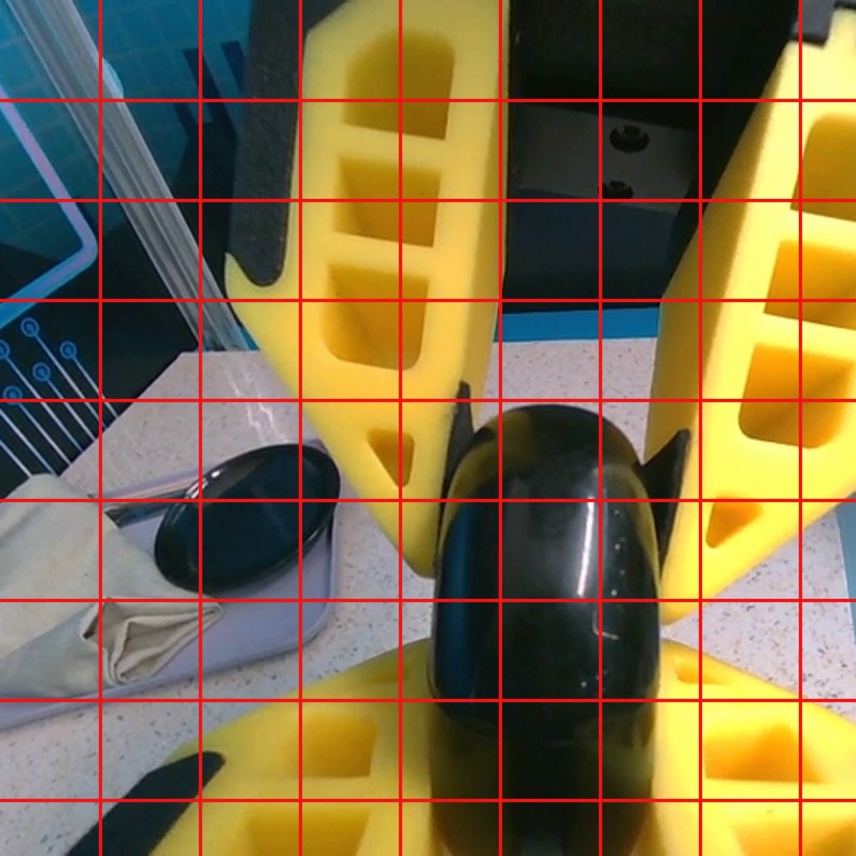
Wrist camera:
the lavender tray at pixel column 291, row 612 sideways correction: Left 176 millimetres
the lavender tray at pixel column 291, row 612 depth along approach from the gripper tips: 302 millimetres
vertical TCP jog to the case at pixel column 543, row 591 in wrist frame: Up 36 millimetres
